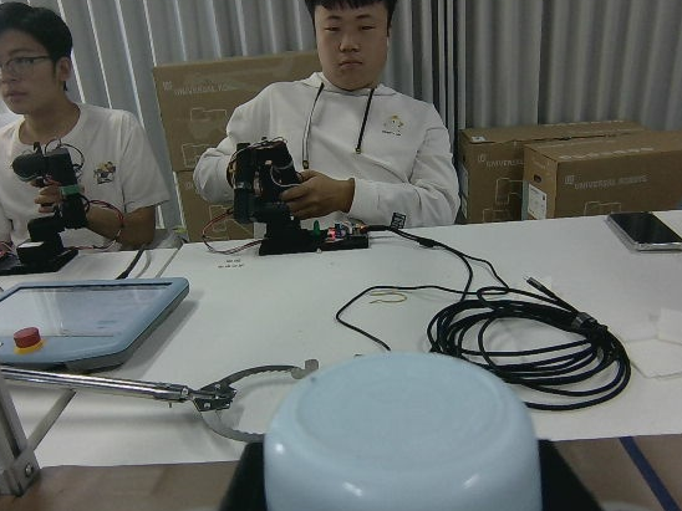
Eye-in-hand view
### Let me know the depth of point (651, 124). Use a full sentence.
As far as I can tell, point (651, 124) is 3.23 m from the camera.

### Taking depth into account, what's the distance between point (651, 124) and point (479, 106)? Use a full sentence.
The Euclidean distance from point (651, 124) to point (479, 106) measures 0.99 m.

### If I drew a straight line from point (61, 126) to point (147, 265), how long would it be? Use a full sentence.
From point (61, 126) to point (147, 265) it is 0.56 m.

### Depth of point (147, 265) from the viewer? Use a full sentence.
Measured from the camera, point (147, 265) is 1.04 m away.

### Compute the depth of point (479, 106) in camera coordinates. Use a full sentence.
The picture puts point (479, 106) at a depth of 3.19 m.

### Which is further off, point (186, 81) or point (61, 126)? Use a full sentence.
Comparing point (186, 81) with point (61, 126), the object at greater depth is point (186, 81).

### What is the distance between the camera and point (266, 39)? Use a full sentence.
The camera is separated from point (266, 39) by 3.09 m.

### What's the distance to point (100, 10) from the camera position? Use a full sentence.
Point (100, 10) appears at a camera distance of 3.02 m.

